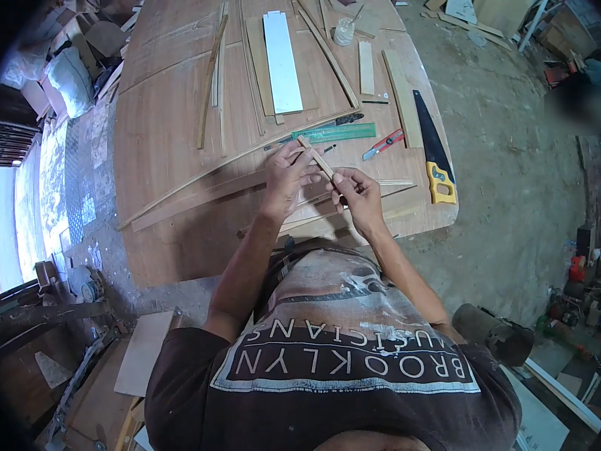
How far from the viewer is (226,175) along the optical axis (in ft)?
2.184

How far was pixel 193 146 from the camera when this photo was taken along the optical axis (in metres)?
0.665

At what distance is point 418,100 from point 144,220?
3.369 feet

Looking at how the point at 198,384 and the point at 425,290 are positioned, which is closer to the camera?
the point at 198,384

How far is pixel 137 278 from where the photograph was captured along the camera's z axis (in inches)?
26.68

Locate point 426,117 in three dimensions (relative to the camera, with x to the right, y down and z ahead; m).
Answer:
(0.422, -0.375, 0.644)

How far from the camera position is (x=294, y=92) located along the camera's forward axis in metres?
0.608

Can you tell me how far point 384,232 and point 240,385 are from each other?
1.059ft

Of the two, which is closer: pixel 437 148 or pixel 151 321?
pixel 437 148

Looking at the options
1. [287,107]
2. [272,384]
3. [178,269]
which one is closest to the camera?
[272,384]

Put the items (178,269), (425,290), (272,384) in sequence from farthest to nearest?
(178,269) → (425,290) → (272,384)

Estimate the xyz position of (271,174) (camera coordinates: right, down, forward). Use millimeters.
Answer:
(-52, -88, 396)

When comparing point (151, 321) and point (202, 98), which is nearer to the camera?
point (202, 98)

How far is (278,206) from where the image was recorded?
391 mm

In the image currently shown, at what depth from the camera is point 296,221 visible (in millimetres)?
672

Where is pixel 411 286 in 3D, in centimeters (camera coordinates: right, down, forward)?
(19.6, 10.8, 36.8)

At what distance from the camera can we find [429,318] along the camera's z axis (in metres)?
0.358

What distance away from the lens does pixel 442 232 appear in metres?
1.457

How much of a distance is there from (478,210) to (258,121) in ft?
5.823

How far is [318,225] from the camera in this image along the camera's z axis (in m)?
0.648

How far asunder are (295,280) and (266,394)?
7.78 inches

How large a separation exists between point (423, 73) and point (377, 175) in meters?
0.465

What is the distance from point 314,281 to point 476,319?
5.816ft
